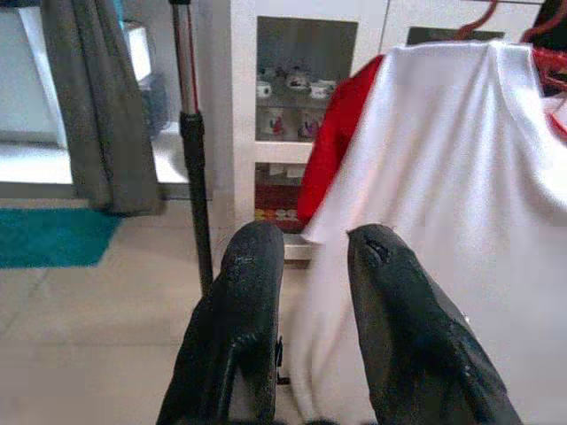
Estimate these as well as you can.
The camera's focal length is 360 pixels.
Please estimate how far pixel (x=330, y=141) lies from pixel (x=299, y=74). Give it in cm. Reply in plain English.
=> I get 47.5 cm.
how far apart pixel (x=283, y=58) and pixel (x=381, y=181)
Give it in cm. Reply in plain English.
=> approx 57.4 cm
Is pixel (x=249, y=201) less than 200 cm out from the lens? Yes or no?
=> Yes.
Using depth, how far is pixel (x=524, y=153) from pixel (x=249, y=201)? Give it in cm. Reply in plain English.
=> Around 77.8 cm, point to point.
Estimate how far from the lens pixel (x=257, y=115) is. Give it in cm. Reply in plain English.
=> 92.8 cm or so.
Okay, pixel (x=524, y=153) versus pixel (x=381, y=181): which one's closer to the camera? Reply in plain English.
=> Pixel (x=524, y=153) is nearer.
